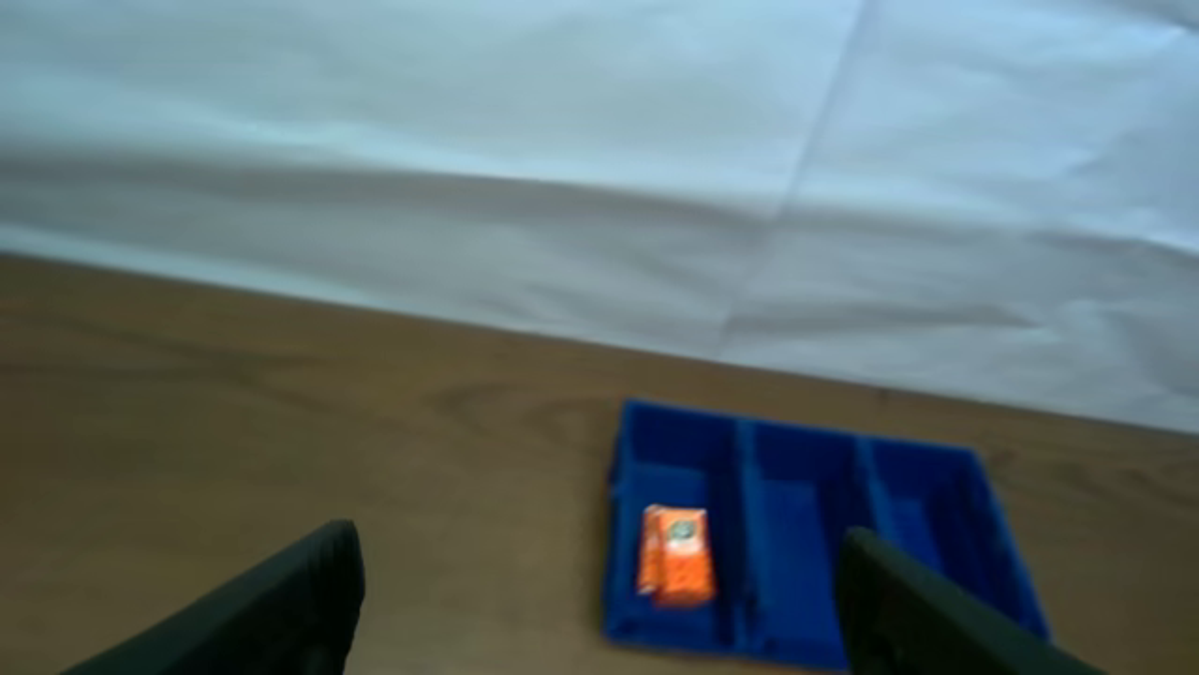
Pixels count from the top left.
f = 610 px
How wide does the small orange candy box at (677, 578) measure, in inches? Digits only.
2.0

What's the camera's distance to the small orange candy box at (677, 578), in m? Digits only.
0.438

